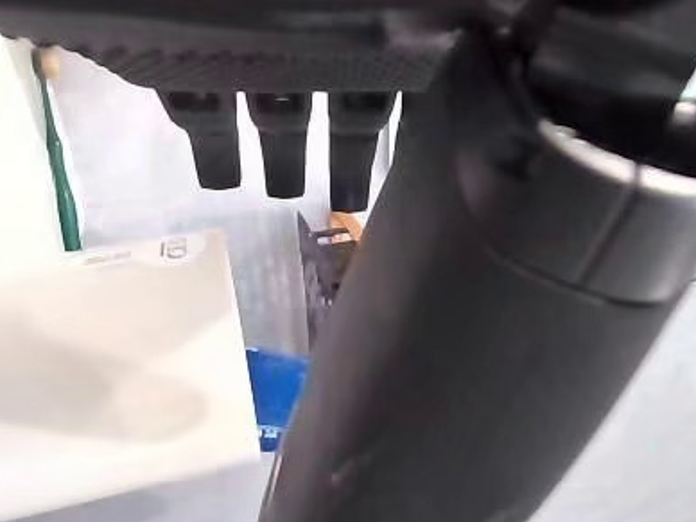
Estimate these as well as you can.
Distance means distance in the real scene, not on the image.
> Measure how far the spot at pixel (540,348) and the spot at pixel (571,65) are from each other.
33 mm
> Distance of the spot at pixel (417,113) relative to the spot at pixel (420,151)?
5 mm
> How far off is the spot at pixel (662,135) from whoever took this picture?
59 mm
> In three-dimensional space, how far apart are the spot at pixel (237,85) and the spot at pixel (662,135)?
55 mm
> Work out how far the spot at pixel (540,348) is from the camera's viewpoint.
67 mm
